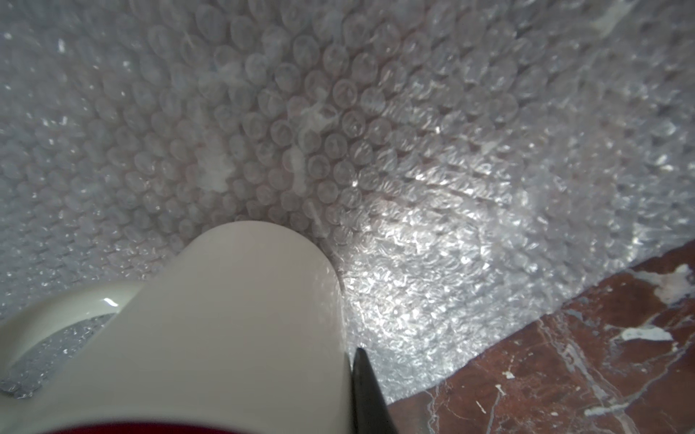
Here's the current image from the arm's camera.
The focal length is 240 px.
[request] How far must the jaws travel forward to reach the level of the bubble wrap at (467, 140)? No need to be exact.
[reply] 4 centimeters
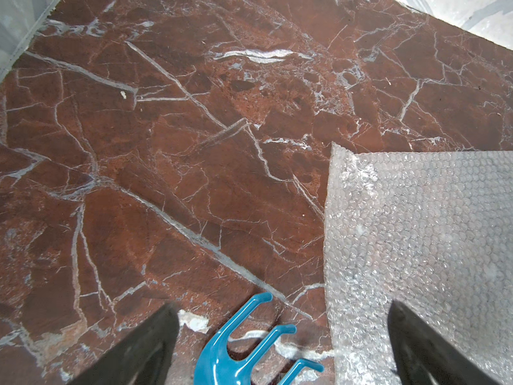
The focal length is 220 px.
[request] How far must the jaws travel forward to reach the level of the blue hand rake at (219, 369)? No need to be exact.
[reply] 3 centimeters
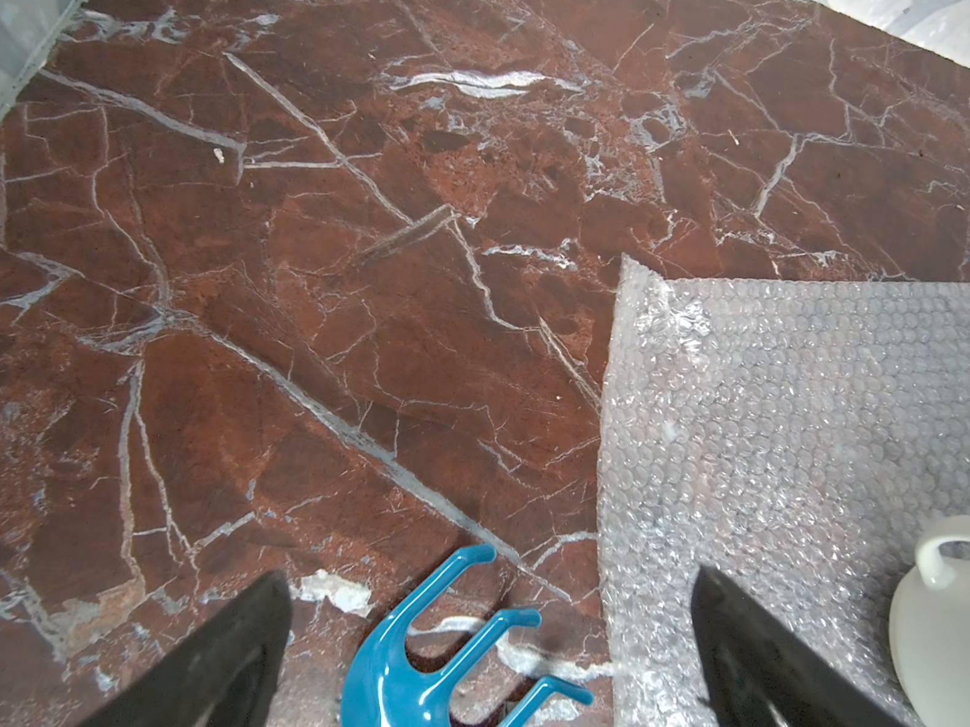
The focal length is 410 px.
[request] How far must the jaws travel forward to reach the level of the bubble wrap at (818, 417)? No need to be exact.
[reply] 14 centimeters
